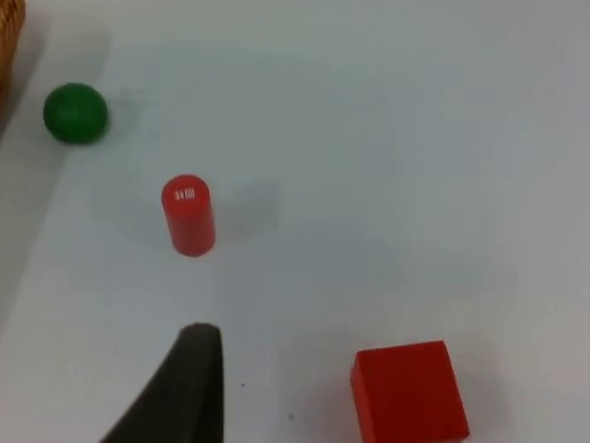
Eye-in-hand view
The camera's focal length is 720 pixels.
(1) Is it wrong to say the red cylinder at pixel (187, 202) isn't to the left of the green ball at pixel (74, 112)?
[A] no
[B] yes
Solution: [A] no
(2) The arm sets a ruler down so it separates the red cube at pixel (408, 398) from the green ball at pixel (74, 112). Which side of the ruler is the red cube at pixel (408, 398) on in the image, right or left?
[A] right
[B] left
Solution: [A] right
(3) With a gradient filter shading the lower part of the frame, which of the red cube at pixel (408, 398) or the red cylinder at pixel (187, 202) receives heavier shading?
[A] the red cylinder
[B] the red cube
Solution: [B] the red cube
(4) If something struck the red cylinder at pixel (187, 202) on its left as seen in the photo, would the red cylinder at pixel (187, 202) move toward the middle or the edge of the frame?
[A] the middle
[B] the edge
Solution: [A] the middle
